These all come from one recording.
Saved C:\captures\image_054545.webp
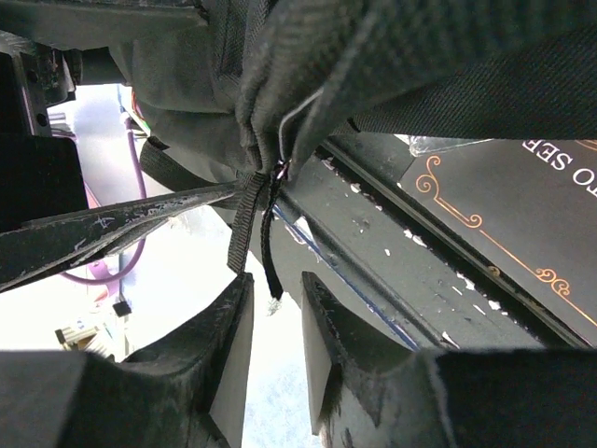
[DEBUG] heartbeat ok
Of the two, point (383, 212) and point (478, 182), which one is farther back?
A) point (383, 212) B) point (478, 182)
A)
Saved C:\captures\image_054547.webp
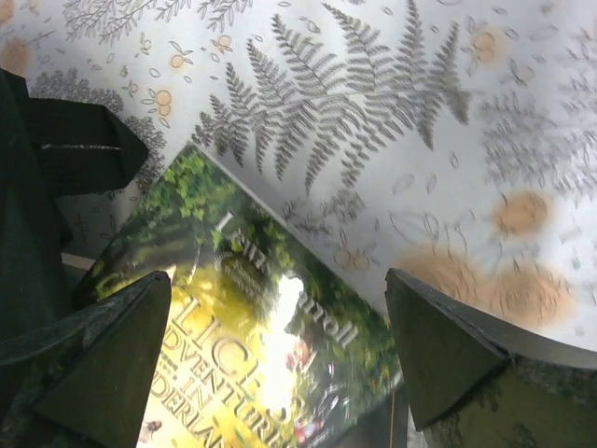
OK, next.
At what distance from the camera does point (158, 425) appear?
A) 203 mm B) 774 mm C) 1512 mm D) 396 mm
A)
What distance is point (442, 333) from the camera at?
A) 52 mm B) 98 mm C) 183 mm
B)
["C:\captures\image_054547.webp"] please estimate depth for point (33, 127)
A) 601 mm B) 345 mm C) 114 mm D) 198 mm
D)
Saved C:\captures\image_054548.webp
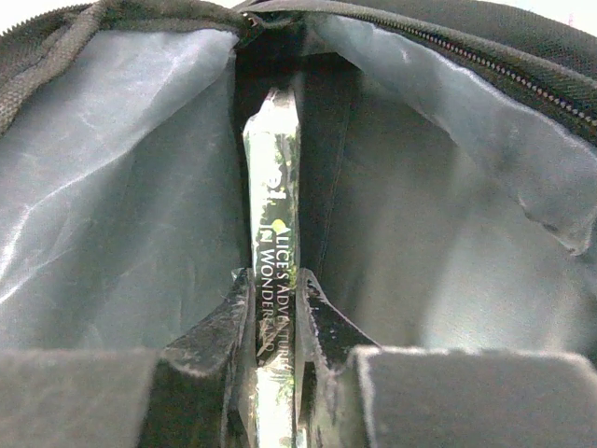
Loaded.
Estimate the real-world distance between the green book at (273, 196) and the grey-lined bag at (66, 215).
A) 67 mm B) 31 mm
A)
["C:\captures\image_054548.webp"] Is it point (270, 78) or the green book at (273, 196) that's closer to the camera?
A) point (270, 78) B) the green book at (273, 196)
B)
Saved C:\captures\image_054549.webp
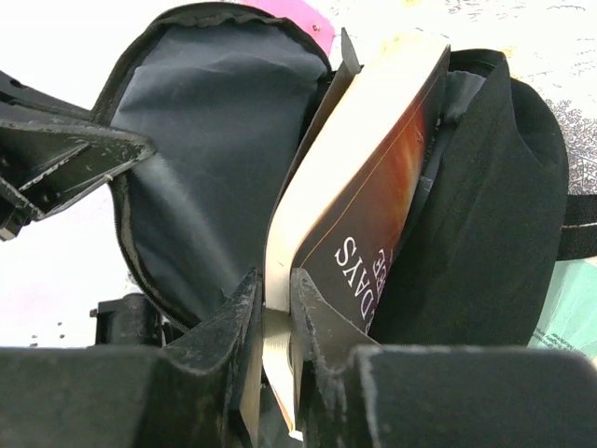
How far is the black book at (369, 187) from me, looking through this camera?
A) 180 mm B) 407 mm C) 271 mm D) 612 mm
A)
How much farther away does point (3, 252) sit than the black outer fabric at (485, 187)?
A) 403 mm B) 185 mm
A)
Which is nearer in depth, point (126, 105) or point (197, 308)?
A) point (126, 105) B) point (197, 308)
A)
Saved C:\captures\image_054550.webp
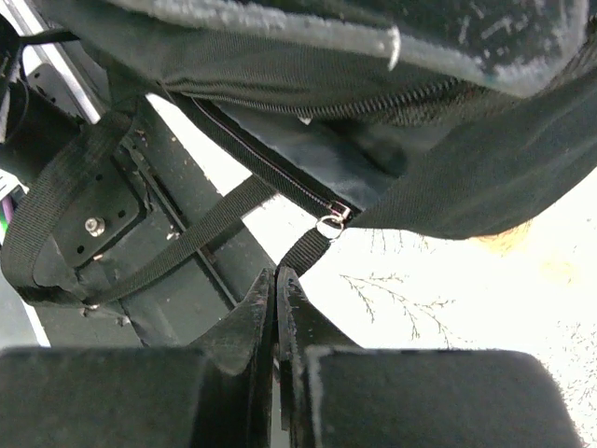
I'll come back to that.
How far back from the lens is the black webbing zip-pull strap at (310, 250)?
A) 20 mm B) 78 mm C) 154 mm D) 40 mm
C)
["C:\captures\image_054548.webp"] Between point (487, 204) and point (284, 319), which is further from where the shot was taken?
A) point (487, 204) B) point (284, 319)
A)
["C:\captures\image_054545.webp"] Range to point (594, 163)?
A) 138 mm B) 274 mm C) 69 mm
A)
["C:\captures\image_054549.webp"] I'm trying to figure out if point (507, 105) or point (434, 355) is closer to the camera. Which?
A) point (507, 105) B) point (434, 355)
B)
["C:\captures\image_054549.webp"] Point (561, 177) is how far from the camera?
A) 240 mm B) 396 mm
A)
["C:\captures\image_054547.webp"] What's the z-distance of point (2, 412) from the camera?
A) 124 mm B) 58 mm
B)
